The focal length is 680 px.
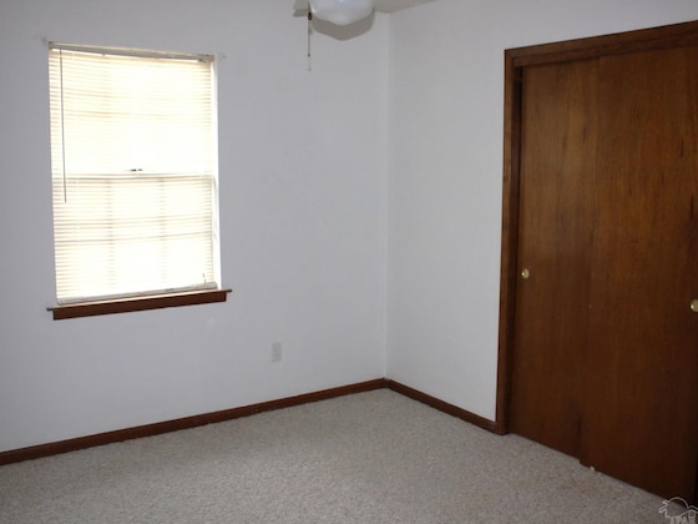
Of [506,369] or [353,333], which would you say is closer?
[506,369]

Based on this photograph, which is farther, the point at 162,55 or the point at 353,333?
the point at 353,333

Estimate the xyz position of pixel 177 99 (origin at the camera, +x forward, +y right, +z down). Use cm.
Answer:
(376, -95, -90)

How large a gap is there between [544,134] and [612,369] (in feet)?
4.09

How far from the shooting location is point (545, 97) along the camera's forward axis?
3.59 m

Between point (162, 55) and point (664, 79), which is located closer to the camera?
point (664, 79)

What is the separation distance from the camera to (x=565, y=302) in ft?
11.8

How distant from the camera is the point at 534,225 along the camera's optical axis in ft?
12.2

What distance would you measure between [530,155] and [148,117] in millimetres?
2071

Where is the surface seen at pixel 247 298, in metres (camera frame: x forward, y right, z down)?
(4.09, -0.61, 0.22)

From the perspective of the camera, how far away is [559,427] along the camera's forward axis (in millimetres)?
3671

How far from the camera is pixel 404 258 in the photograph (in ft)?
14.8

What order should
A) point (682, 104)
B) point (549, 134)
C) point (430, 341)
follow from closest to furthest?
1. point (682, 104)
2. point (549, 134)
3. point (430, 341)

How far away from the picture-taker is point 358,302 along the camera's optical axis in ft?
15.0

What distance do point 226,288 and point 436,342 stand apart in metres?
1.35

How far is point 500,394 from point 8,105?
2.98m

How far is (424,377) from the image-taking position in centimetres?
440

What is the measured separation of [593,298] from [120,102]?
262 centimetres

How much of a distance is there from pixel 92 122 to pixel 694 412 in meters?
3.19

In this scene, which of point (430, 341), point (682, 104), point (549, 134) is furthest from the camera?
point (430, 341)

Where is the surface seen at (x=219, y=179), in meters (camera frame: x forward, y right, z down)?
(3.89, -0.74, -0.47)

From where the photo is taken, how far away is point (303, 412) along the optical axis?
421 cm

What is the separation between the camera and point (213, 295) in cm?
394
